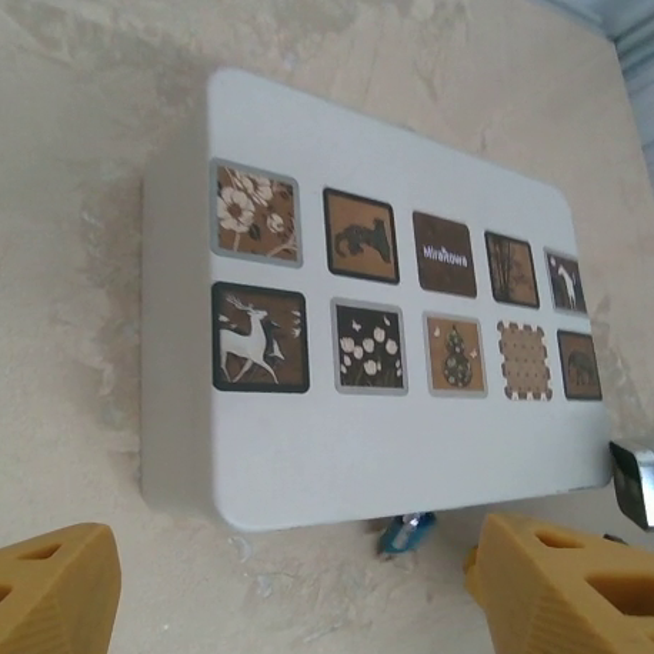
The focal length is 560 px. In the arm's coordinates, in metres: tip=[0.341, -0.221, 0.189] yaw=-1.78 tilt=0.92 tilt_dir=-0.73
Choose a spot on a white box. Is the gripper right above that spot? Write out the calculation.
White box: at (394, 471)
Where the gripper would land: (66, 521)
Gap right in the picture ≈ 0.105 m
Gap up in the picture ≈ 0.020 m
Picture right, in the arm's axes = (cos(yaw), sin(yaw)) = (cos(-1.78), sin(-1.78)) = (-0.208, -0.978)
Picture up, in the arm's axes = (-sin(yaw), cos(yaw)) = (0.978, -0.208)
Move = gap right × picture right + gap up × picture up = 0.105 × (-0.208, -0.978) + 0.020 × (0.978, -0.208) = (-0.002, -0.107) m
Target = tip + move = (0.341, -0.221) + (-0.002, -0.107) = (0.339, -0.328) m
Length of the move = √((-0.002)² + (-0.107)²) = 0.107 m
Lined up (within 0.02 m)? 0.107 ≥ 0.02, so no
